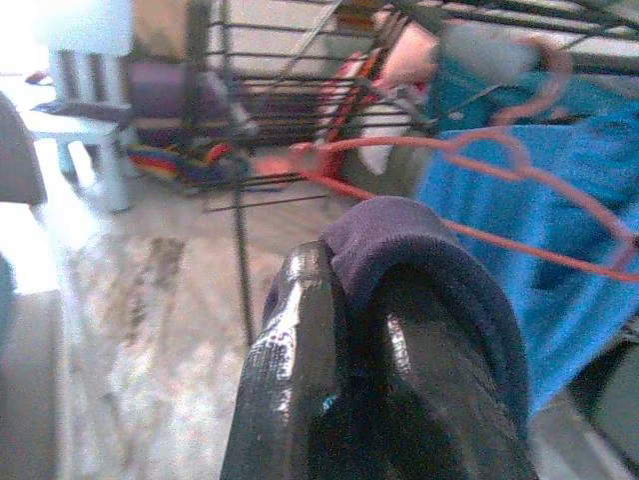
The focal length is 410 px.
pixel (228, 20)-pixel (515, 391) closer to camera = Pixel (515, 391)
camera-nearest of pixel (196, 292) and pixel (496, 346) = Pixel (496, 346)
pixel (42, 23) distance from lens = 113.7 centimetres
